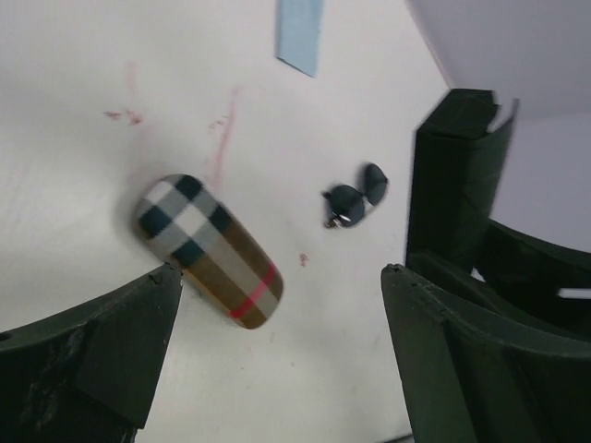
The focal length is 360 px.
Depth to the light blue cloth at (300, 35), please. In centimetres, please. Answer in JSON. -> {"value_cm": 39.4}
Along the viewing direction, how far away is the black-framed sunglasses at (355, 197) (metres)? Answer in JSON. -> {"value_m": 0.464}
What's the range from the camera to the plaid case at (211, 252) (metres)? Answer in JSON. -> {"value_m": 0.271}
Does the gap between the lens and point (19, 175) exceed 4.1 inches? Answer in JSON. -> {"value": true}
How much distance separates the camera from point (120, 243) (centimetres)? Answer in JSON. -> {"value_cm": 25.5}
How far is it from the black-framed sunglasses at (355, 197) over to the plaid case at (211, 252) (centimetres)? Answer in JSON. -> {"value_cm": 24.5}
